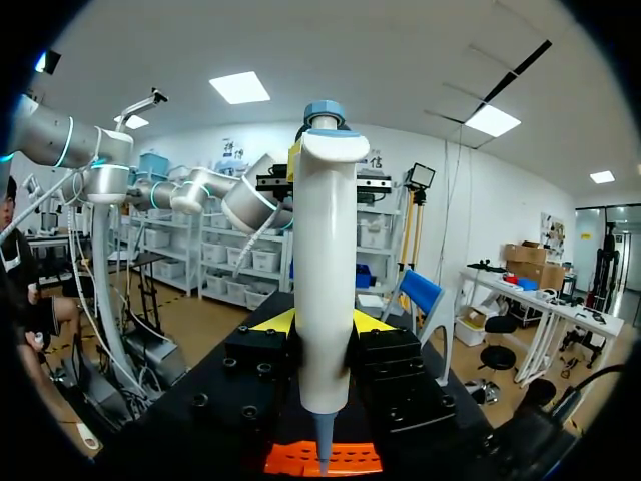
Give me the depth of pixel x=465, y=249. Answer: About 102.5 inches from the camera.
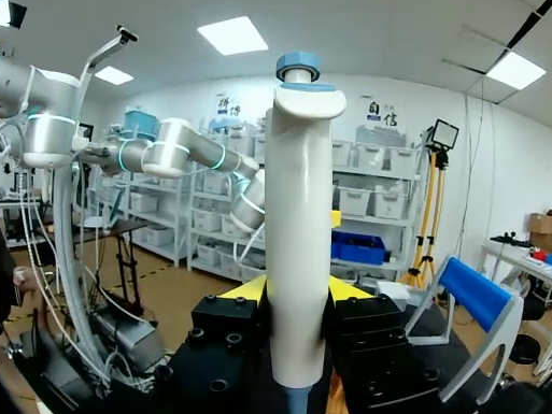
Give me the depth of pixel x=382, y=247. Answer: About 77.0 inches from the camera.
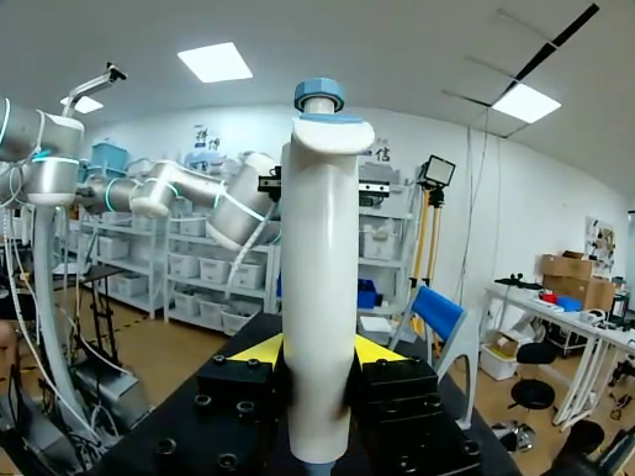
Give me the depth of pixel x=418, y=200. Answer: About 87.0 inches from the camera.
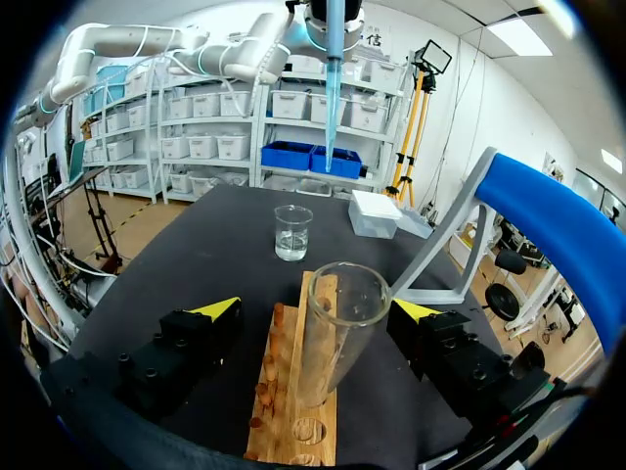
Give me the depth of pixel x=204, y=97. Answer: About 55.6 inches from the camera.
